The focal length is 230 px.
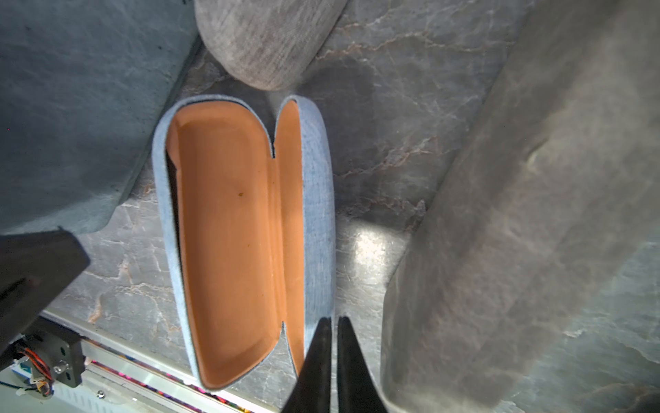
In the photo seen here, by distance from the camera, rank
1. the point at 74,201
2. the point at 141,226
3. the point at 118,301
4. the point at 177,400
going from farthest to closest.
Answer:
the point at 177,400 → the point at 118,301 → the point at 141,226 → the point at 74,201

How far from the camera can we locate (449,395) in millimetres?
79

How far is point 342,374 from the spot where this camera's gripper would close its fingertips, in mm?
27

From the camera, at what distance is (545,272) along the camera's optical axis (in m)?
0.065

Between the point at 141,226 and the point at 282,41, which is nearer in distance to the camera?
the point at 282,41

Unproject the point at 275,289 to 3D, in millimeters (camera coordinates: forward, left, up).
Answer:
(140, 34, -50)

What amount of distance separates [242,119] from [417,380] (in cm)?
12.6

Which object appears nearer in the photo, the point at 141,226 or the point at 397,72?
the point at 397,72

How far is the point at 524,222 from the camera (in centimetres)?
6.3

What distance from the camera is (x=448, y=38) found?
0.360 ft

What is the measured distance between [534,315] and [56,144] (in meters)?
0.198

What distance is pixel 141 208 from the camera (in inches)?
6.99

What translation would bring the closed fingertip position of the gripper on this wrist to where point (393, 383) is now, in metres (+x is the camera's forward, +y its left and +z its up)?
(-0.010, -0.022, -0.012)

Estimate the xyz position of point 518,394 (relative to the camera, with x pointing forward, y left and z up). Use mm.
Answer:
(148, -120, -115)

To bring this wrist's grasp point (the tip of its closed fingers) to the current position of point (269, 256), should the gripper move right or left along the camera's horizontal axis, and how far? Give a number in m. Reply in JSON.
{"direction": "left", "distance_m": 0.037}

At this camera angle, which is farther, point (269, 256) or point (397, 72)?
point (269, 256)

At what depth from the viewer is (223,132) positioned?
110mm

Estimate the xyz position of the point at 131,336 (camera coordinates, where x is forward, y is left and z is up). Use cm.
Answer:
(22.3, 19.2, -12.2)

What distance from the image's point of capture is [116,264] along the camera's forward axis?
201mm

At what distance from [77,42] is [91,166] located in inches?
2.39

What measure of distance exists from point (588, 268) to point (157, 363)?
32.0 cm

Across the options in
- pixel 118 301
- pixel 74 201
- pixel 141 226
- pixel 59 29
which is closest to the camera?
pixel 59 29

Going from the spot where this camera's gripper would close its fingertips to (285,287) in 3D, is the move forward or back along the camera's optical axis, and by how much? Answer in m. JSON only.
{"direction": "forward", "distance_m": 0.042}

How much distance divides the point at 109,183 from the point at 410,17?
185 mm

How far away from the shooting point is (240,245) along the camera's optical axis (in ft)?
0.406

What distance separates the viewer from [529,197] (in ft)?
0.201
